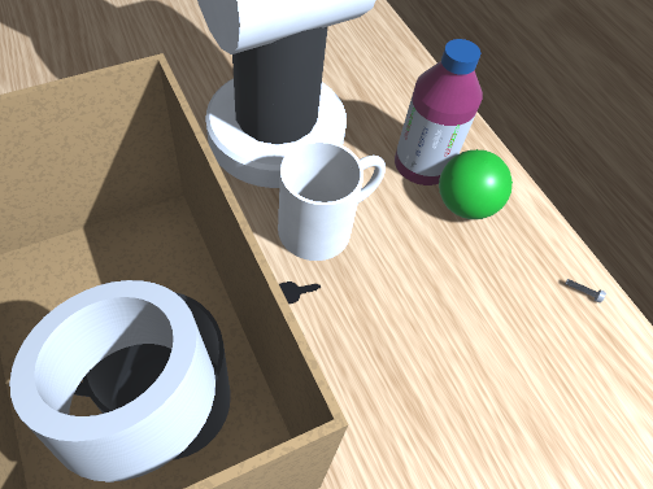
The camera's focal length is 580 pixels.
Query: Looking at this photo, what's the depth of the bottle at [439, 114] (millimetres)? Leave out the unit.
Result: 520
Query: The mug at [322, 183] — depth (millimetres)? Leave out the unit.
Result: 550
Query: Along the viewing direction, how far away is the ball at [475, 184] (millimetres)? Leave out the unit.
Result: 531
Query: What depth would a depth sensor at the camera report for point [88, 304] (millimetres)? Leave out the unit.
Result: 336
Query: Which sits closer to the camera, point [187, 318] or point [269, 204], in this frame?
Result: point [187, 318]
